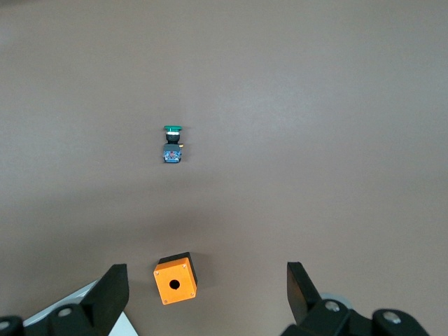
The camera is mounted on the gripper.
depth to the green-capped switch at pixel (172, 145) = 57.0 cm.
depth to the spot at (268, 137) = 60.0 cm.
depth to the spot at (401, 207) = 62.3 cm.
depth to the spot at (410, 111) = 59.9 cm.
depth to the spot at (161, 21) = 56.8 cm.
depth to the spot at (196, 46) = 57.5 cm.
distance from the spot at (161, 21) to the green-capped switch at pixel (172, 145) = 26.3 cm.
